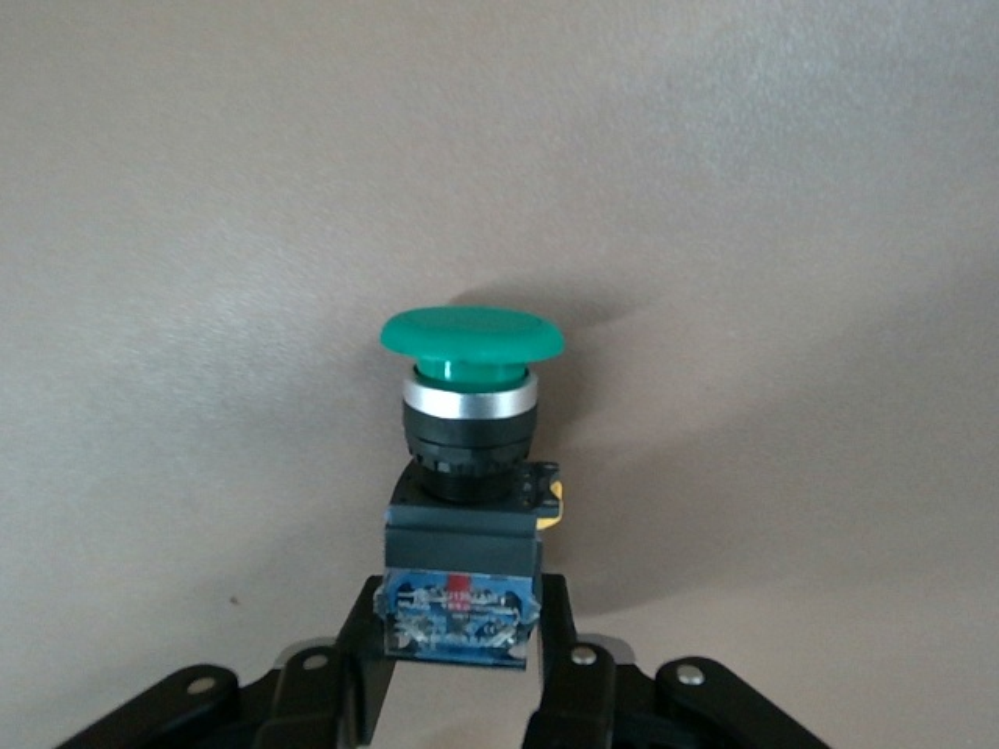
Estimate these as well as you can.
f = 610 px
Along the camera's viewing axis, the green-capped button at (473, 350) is 0.118 m out.
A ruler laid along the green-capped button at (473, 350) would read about 0.036 m.
